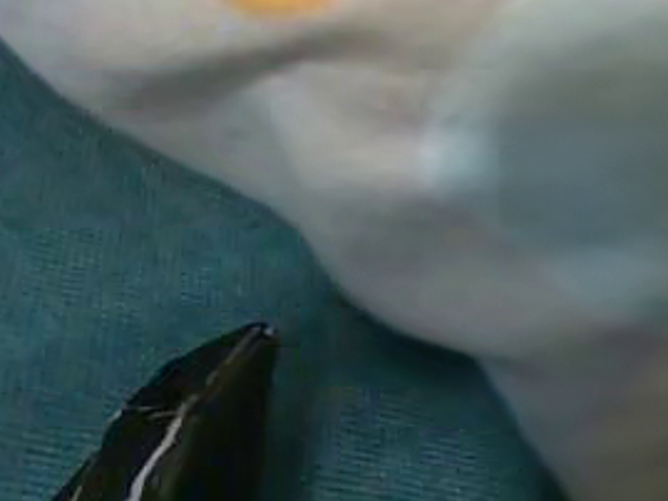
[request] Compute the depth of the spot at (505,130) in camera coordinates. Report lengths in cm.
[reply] Approximately 9.5 cm
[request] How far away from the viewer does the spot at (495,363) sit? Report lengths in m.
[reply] Approximately 0.116 m
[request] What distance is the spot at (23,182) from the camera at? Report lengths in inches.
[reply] Approximately 5.1 in
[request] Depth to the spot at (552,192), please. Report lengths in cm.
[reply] Approximately 9.6 cm
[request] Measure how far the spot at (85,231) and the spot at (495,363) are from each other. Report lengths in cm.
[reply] Approximately 5.3 cm
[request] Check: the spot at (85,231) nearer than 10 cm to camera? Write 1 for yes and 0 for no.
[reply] 0
